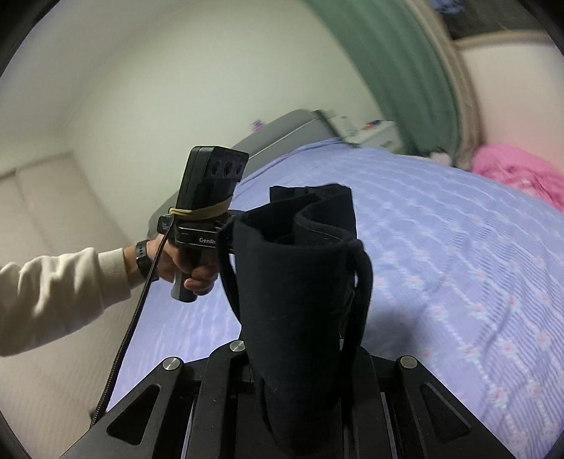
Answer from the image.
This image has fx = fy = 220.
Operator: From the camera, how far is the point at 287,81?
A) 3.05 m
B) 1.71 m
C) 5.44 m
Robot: B) 1.71 m
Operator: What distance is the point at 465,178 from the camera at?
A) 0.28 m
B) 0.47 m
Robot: B) 0.47 m
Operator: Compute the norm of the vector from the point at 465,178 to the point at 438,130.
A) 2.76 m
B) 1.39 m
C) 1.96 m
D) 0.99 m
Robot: D) 0.99 m
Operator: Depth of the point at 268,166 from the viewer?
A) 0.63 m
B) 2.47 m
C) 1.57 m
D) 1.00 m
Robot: C) 1.57 m
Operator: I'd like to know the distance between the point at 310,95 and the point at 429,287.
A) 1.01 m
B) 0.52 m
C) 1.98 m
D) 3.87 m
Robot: C) 1.98 m
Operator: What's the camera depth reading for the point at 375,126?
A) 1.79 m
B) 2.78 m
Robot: A) 1.79 m
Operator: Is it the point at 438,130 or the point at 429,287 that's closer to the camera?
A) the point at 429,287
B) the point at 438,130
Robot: A) the point at 429,287
